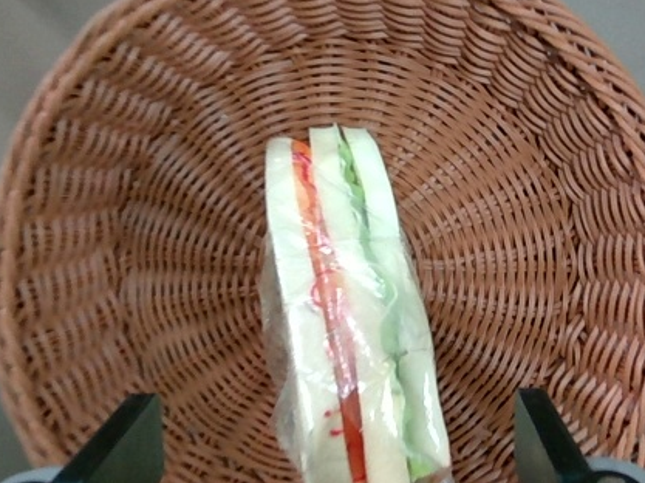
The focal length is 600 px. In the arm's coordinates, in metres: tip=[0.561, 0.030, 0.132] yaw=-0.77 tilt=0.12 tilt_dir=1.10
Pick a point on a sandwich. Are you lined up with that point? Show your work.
Sandwich: pixel (344, 325)
Going straight down, the gripper lands at: (346, 329)
Gap right in the image ≈ -0.001 m
Gap up in the image ≈ 0.001 m
Image right, in the arm's axes = (cos(yaw), sin(yaw)) = (cos(-0.77), sin(-0.77)) = (0.718, -0.696)
Image up, in the arm's axes = (-sin(yaw), cos(yaw)) = (0.696, 0.718)
Move = gap right · image right + gap up · image up = -0.001 · (0.718, -0.696) + 0.001 · (0.696, 0.718) = (0.000, 0.001) m
Goal = tip + move = (0.561, 0.030) + (0.000, 0.001) = (0.561, 0.031) m
Length of the move = √(0.000² + 0.001²) = 0.001 m
Lined up (within 0.02 m)? 0.001 < 0.02, so yes
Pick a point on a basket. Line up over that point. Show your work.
Basket: pixel (545, 171)
Going straight down, the gripper lands at: (346, 329)
Gap right in the image ≈ 0.087 m
Gap up in the image ≈ 0.050 m
Image right, in the arm's axes = (cos(yaw), sin(yaw)) = (cos(-0.77), sin(-0.77)) = (0.718, -0.696)
Image up, in the arm's axes = (-sin(yaw), cos(yaw)) = (0.696, 0.718)
Move = gap right · image right + gap up · image up = 0.087 · (0.718, -0.696) + 0.050 · (0.696, 0.718) = (0.097, -0.025) m
Goal = tip + move = (0.561, 0.030) + (0.097, -0.025) = (0.658, 0.005) m
Length of the move = √(0.097² + (-0.025)²) = 0.100 m
Lined up before moving (within 0.02 m)? 0.100 ≥ 0.02, so no
